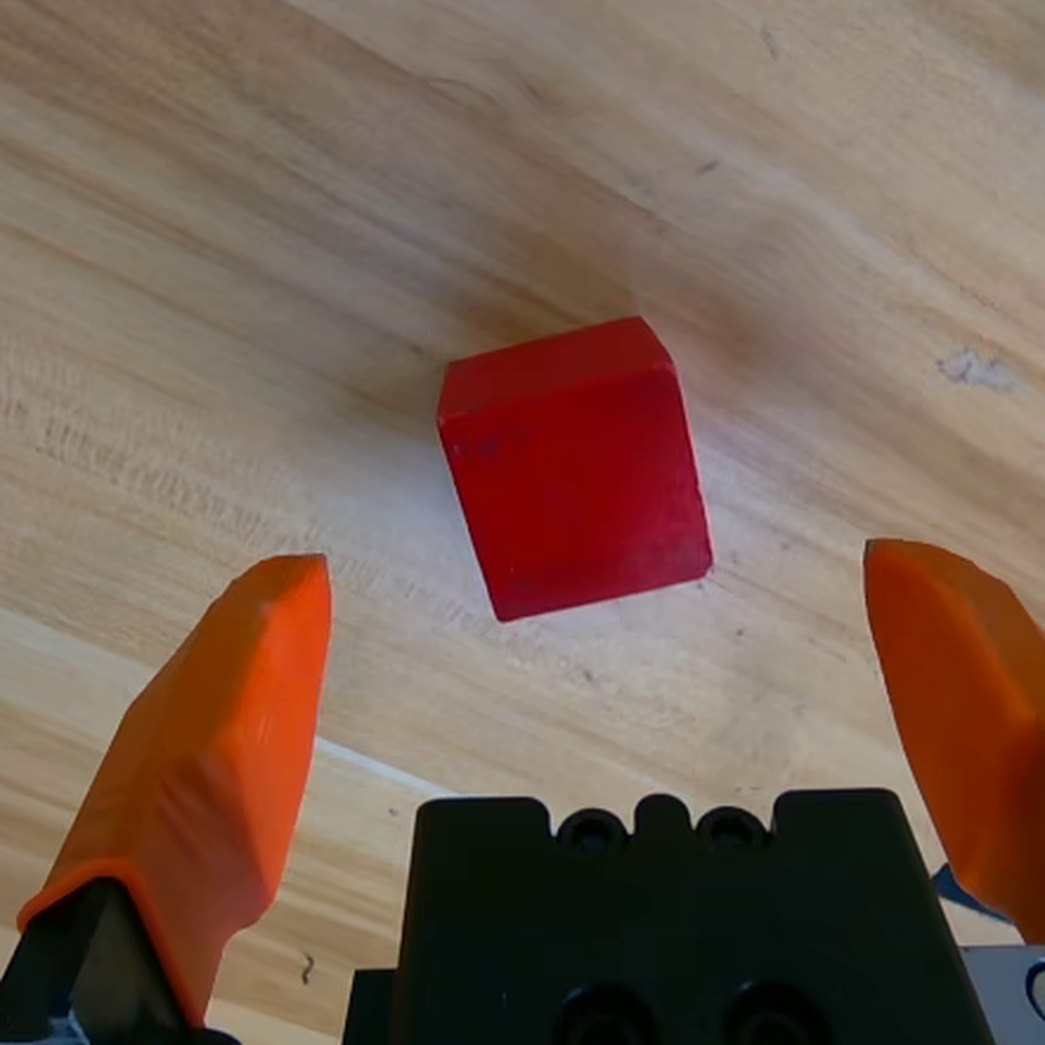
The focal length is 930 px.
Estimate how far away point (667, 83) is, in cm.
17.0
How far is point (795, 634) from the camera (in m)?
0.22
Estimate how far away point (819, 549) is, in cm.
20.8
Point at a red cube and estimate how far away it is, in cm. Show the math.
Position in the image: (561, 429)
Endpoints: (459, 499), (688, 441)
Apparent size = sqrt((688 - 459)^2 + (499 - 441)^2) = 236 px
Real size ≈ 3.9 cm
Distance from the camera = focal length * real size / apparent size = 930 * 3.9 / 236 = 15.4 cm
